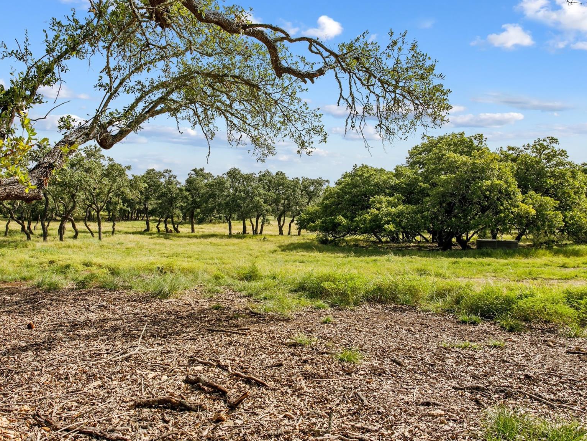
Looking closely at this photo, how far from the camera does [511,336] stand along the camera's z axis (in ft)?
20.9

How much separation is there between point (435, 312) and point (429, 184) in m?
23.5

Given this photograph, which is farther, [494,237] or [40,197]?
[494,237]

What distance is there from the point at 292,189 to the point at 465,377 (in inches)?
1751

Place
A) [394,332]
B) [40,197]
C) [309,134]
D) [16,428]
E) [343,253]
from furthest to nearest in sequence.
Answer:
[343,253]
[309,134]
[394,332]
[40,197]
[16,428]

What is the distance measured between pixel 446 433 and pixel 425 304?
4.70 metres

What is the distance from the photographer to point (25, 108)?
3712 mm

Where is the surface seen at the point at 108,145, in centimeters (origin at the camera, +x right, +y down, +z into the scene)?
(-307, -124, 664)

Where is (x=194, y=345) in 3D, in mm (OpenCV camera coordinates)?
(-1318, 1641, 5395)

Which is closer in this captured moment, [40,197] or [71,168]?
[40,197]

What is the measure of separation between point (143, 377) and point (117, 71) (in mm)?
5050

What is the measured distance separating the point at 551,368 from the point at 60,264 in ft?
44.0

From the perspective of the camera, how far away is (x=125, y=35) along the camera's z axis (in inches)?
267

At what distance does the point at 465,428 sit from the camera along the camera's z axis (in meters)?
3.63

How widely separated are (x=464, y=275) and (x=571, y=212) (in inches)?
538

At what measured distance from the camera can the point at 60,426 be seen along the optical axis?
3385 mm

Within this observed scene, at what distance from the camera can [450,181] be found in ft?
84.0

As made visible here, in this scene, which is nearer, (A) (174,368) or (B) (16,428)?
(B) (16,428)

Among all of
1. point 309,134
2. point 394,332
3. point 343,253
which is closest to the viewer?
point 394,332

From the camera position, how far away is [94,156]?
3149cm

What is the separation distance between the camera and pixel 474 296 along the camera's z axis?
7.86 metres

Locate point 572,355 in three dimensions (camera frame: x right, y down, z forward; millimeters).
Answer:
(3538, 1713, 5538)

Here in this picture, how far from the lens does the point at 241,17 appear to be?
650 centimetres
